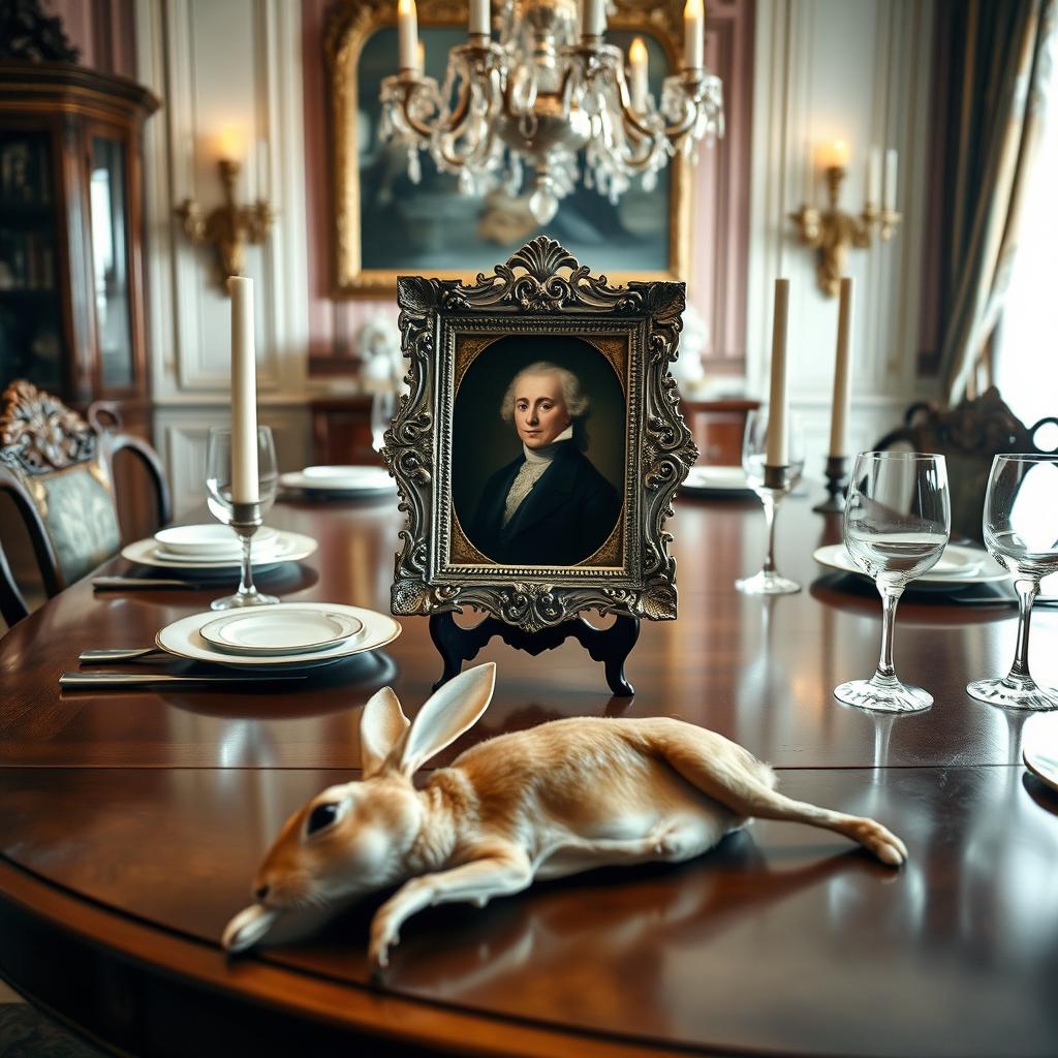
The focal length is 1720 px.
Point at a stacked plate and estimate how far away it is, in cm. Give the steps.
Location: (279, 635)
Endpoints: (157, 641), (400, 629)
Size in the image = sqrt((400 - 157)**2 + (641 - 629)**2) = 243 px
True size ~ 23.2 cm
Distance = focal length * true size / size in the image = 1720 * 23.2 / 243 = 164.2 cm
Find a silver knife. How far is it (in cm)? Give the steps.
Location: (163, 680)
Endpoints: (59, 680), (303, 678)
Size in the image = sqrt((303 - 59)**2 + (680 - 678)**2) = 244 px
True size ~ 21.9 cm
Distance = focal length * true size / size in the image = 1720 * 21.9 / 244 = 154.4 cm
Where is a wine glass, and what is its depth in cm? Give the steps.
Location: (895, 554)
Endpoints: (882, 710), (901, 452)
Size in the image = sqrt((901 - 882)**2 + (710 - 452)**2) = 259 px
True size ~ 22.7 cm
Distance = focal length * true size / size in the image = 1720 * 22.7 / 259 = 150.7 cm
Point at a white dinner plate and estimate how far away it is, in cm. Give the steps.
Location: (203, 651)
Endpoints: (158, 645), (399, 633)
Size in the image = sqrt((399 - 158)**2 + (645 - 633)**2) = 241 px
True size ~ 22.6 cm
Distance = focal length * true size / size in the image = 1720 * 22.6 / 241 = 161.3 cm
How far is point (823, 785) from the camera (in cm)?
132.1
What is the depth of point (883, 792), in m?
1.31
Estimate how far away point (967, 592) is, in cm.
193.6
